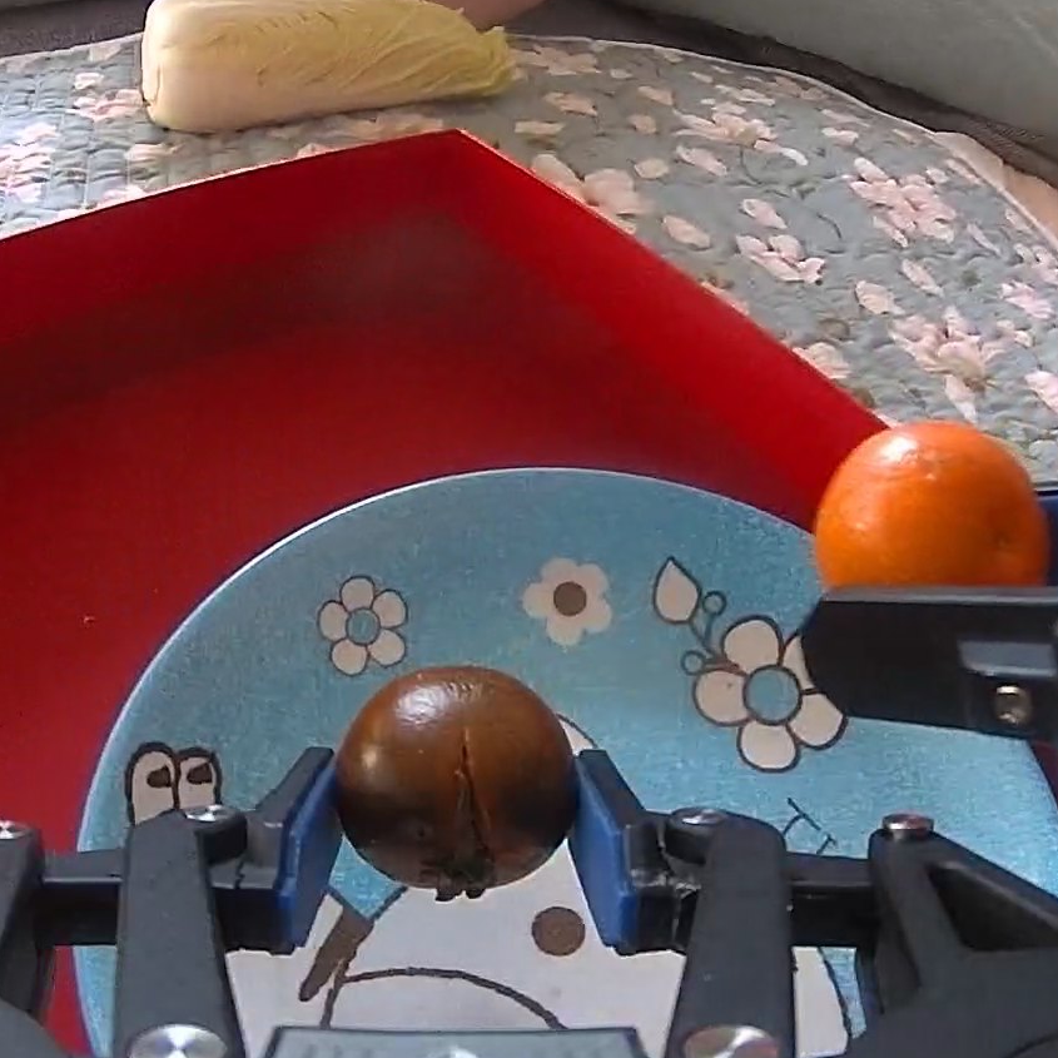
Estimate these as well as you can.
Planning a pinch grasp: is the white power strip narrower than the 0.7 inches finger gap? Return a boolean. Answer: I can't find the white power strip in this picture.
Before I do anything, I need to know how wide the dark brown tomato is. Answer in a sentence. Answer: In reality, the dark brown tomato is 1.4 inches wide.
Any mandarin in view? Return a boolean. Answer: True
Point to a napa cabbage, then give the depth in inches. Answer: <319, 53>, 16.5 inches
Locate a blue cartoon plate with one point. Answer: <581, 592>
